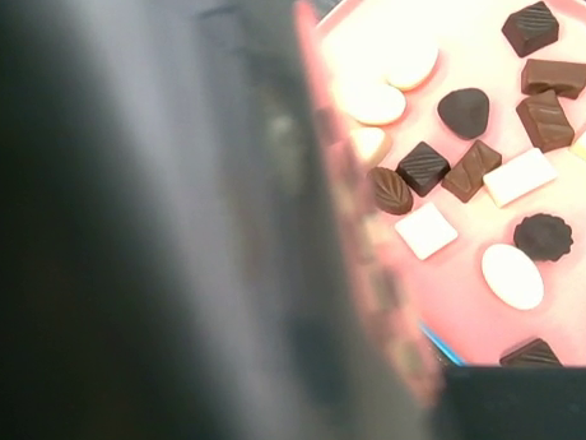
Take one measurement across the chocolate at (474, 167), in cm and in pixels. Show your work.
True span ≈ 3.6 cm
Edges: (453, 193), (491, 148)
Span in the image = √((491 − 453)² + (193 − 148)²) = 59 px
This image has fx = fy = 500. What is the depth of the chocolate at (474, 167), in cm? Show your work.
Distance from the camera = focal length × true span / span in the image = 500 × 3.6 / 59 = 30.5 cm
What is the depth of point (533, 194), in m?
0.302
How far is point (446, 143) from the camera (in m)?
0.325
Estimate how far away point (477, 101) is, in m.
0.315
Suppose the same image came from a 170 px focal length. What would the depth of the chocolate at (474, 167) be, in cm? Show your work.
Distance from the camera = focal length × true span / span in the image = 170 × 3.6 / 59 = 10.4 cm
